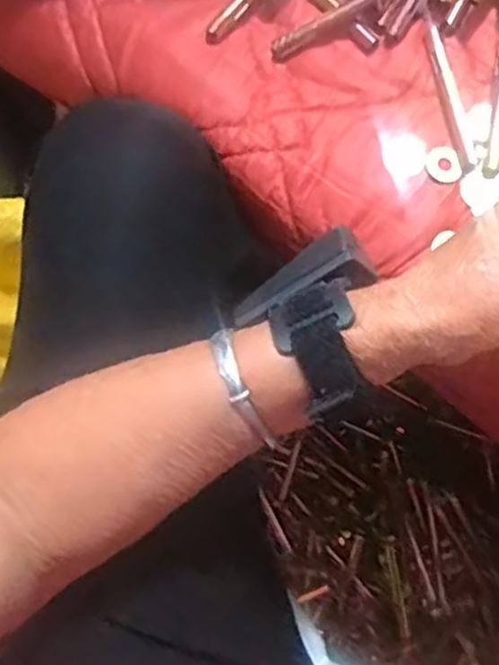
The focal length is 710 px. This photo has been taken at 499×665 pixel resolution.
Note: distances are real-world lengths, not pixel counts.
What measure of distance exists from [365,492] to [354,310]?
0.479 m

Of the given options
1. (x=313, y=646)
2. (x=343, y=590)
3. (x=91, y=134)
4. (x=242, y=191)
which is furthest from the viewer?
(x=343, y=590)

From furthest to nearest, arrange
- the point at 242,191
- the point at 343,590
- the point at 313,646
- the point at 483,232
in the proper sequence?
1. the point at 343,590
2. the point at 313,646
3. the point at 242,191
4. the point at 483,232

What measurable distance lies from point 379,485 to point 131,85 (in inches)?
18.69

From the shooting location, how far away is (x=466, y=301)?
0.924 ft

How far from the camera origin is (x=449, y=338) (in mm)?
289

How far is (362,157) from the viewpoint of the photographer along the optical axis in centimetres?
39.4

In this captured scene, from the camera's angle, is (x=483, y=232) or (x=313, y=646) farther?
(x=313, y=646)

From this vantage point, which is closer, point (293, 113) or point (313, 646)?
point (293, 113)

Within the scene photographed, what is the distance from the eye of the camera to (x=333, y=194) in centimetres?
39.3

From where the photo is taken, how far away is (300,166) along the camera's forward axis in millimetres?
397

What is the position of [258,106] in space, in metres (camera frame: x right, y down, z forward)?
(0.005, -0.132, 0.405)

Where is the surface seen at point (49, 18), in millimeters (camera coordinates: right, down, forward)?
(-121, -192, 430)

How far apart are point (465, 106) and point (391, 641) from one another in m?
0.534

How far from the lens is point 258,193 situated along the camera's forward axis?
401mm

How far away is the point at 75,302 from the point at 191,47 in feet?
0.536

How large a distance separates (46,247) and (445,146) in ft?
0.741

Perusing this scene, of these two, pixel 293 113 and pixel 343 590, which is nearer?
pixel 293 113

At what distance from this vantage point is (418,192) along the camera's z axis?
0.388 meters

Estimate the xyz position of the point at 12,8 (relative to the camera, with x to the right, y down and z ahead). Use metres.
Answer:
(-0.148, -0.203, 0.444)

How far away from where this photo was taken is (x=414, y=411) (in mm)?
771

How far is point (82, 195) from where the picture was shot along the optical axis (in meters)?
0.377
